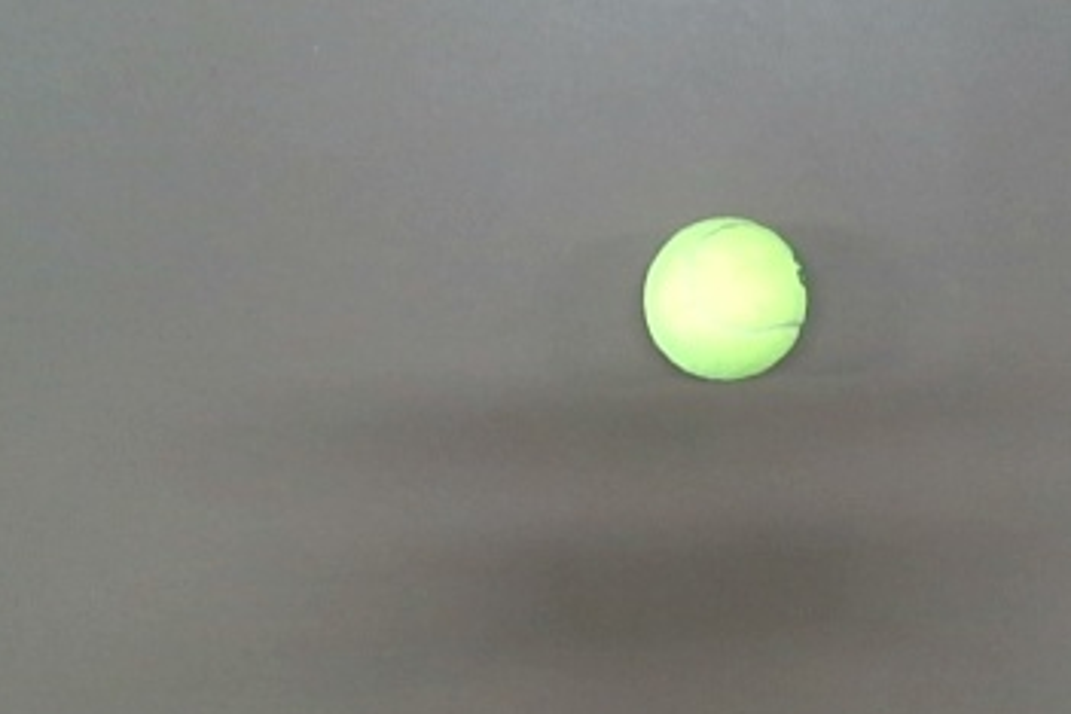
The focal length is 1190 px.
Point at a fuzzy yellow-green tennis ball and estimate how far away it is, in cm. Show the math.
Pixel: (724, 282)
Endpoints: (645, 299), (807, 299)
Apparent size = 807 - 645 = 162 px
Physical size ~ 6.5 cm
Depth = focal length * physical size / apparent size = 1190 * 6.5 / 162 = 47.7 cm
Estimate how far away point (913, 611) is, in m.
0.531
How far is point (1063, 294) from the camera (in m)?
0.505
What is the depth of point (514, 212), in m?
0.509
